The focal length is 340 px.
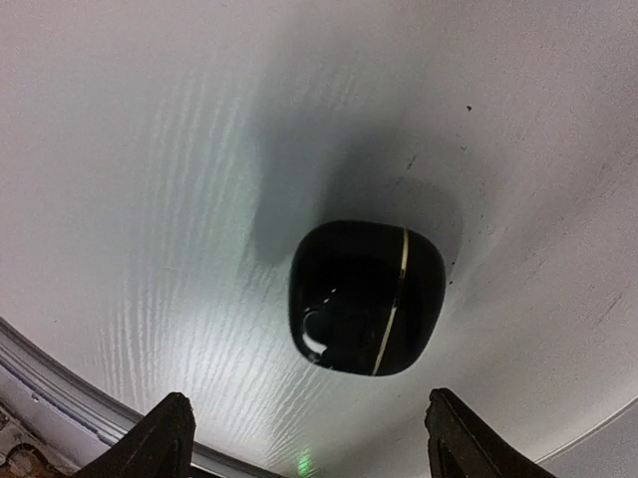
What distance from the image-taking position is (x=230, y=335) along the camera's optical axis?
0.485 ft

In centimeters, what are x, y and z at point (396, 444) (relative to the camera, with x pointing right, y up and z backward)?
(5.1, -12.3, -17.7)

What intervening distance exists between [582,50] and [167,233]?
15.2 cm

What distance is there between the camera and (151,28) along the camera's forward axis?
8.4cm

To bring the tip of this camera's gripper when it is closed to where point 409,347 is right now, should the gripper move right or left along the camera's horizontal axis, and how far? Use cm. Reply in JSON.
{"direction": "right", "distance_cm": 3.0}

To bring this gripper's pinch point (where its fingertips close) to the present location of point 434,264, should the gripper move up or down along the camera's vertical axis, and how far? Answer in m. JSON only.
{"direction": "up", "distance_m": 0.045}

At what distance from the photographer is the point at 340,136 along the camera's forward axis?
0.094 meters

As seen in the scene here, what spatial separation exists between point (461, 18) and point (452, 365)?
130mm

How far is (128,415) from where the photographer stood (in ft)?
0.774

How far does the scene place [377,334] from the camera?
0.096 meters

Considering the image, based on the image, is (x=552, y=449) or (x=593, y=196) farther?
(x=552, y=449)

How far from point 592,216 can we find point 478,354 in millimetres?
72

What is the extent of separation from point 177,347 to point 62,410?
0.252m

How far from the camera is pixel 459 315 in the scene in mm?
118

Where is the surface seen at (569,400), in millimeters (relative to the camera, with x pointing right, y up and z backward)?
(140, -88, -136)

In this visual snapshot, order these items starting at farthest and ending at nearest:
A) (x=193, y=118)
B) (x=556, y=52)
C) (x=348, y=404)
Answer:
(x=348, y=404) → (x=193, y=118) → (x=556, y=52)

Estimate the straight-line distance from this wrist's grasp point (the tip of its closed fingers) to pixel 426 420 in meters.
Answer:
0.038

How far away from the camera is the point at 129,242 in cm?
13.2

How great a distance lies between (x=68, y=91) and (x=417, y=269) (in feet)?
0.453

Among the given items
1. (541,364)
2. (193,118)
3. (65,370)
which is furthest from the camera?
(65,370)

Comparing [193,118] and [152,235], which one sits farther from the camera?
[152,235]

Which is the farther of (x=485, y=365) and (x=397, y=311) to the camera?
(x=485, y=365)

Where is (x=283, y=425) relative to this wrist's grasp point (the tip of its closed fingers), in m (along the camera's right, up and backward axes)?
(-0.016, -0.060, -0.092)

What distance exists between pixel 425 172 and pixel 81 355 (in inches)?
9.98

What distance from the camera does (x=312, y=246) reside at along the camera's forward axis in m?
0.098

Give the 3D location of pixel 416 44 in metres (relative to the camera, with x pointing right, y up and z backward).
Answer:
(0.027, 0.051, -0.076)

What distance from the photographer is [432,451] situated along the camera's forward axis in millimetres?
85
